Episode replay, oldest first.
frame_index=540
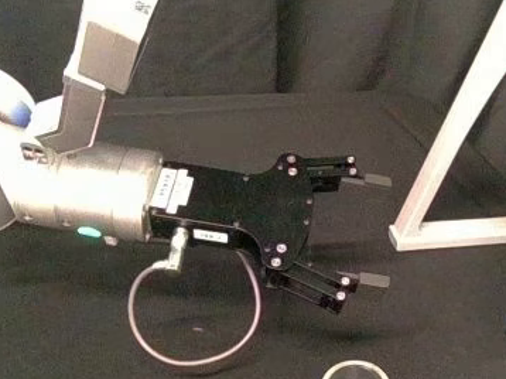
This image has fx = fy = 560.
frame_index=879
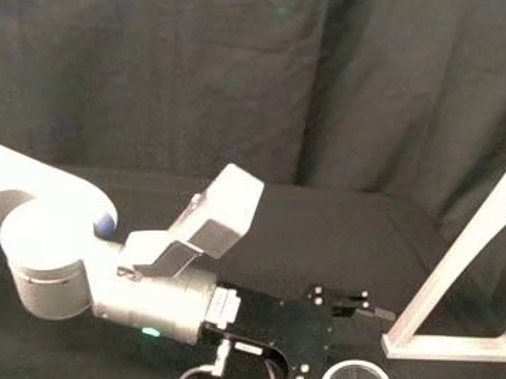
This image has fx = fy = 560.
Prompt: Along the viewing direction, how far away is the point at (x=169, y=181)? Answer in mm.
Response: About 813 millimeters

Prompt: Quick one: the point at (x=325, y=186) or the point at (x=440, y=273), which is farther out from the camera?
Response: The point at (x=325, y=186)

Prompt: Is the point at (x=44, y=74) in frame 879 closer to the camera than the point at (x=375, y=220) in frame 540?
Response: No

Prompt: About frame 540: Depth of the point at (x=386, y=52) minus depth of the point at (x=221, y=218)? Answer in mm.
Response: About 434 millimeters

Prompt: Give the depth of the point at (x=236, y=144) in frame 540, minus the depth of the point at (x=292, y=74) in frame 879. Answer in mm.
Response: -106 millimeters

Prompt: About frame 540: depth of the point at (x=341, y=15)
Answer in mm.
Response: About 742 millimeters

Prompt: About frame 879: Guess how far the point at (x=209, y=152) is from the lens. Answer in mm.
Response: About 825 millimeters

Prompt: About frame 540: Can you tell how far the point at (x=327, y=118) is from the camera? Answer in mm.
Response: About 722 millimeters

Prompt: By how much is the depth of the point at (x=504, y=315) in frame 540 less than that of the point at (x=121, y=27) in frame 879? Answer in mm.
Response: 312 millimeters

